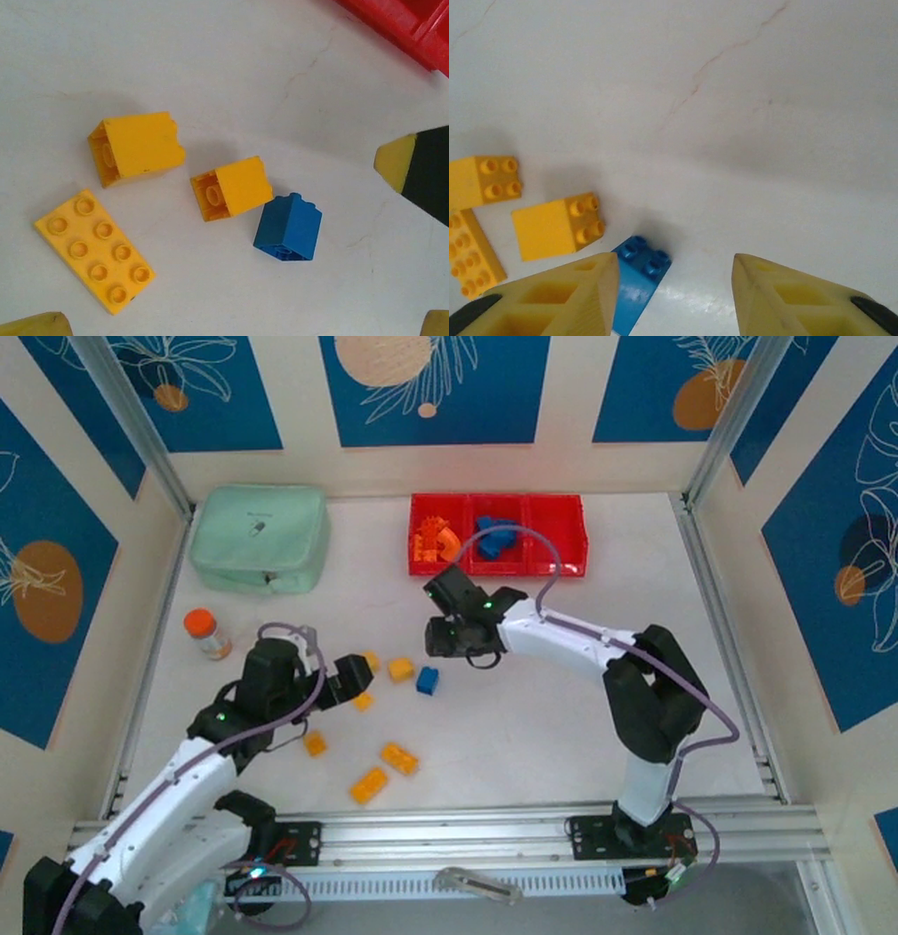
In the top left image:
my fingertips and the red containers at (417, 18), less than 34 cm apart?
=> no
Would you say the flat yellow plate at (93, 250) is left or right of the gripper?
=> left
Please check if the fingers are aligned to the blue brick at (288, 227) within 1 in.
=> no
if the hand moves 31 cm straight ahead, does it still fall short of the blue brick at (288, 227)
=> no
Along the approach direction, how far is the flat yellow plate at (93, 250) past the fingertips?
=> approximately 3.3 in
